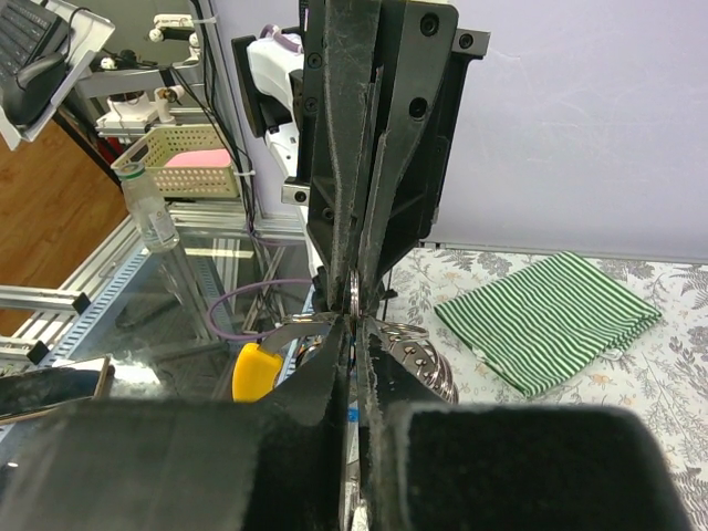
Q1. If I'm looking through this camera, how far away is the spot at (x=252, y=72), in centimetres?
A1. roughly 49.1 cm

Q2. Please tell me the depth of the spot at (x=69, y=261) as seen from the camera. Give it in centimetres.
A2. roughly 196.6 cm

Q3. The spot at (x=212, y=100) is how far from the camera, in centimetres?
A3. roughly 73.0 cm

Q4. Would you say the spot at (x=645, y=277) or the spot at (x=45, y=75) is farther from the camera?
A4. the spot at (x=645, y=277)

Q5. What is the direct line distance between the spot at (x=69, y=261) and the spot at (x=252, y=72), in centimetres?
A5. roughly 191.4 cm

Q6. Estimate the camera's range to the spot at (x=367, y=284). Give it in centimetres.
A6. roughly 14.7 cm

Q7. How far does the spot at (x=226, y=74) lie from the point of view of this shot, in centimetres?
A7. roughly 70.3 cm

